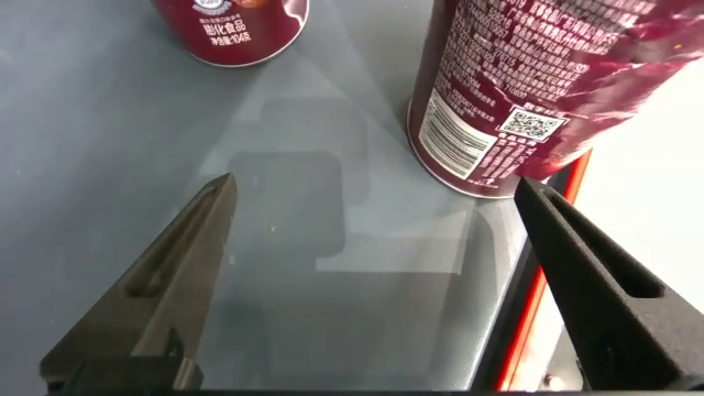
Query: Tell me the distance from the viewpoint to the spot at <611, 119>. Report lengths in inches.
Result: Around 3.5 in.
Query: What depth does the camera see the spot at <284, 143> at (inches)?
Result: It's roughly 6.2 in from the lens.
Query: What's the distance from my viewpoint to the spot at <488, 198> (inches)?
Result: Somewhere near 5.7 in.
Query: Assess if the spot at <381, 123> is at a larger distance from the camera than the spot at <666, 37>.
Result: Yep.
